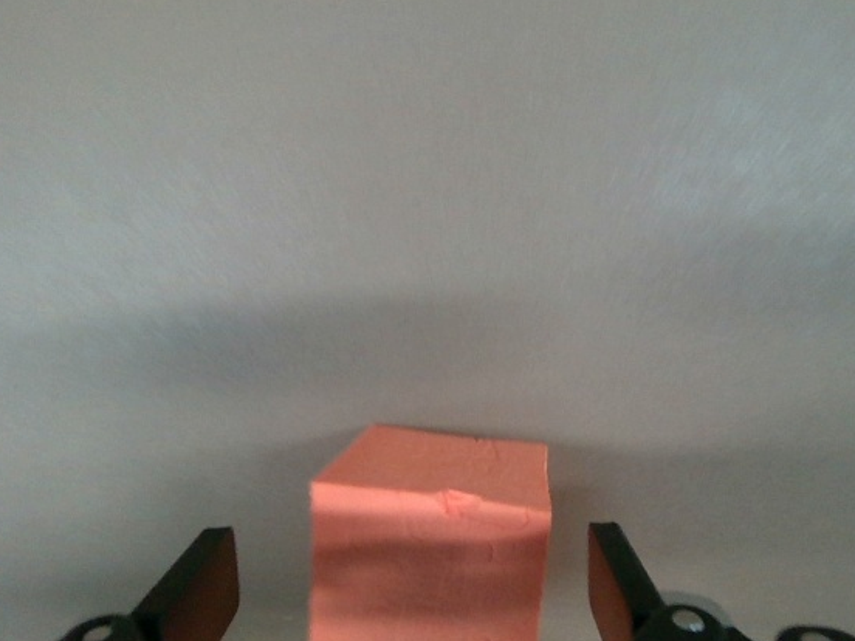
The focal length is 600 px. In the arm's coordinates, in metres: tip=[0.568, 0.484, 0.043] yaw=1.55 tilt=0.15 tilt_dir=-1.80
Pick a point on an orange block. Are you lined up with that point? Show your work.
Orange block: pixel (431, 564)
Spot straight below the gripper: (413, 534)
Gap right in the picture ~ 0.007 m
Gap up in the picture ~ -0.001 m
Picture right, in the arm's axes = (cos(yaw), sin(yaw)) = (cos(1.55), sin(1.55)) = (0.021, 1.000)
Picture up, in the arm's axes = (-sin(yaw), cos(yaw)) = (-1.000, 0.021)
Move = gap right * picture right + gap up * picture up = 0.007 * (0.021, 1.000) + (-0.001) * (-1.000, 0.021) = (0.001, 0.007) m
Goal = tip + move = (0.568, 0.484) + (0.001, 0.007) = (0.569, 0.491) m
Distance to move = sqrt(0.001**2 + 0.007**2) = 0.007 m
Lined up (within 0.02 m)? 0.007 < 0.02, so yes
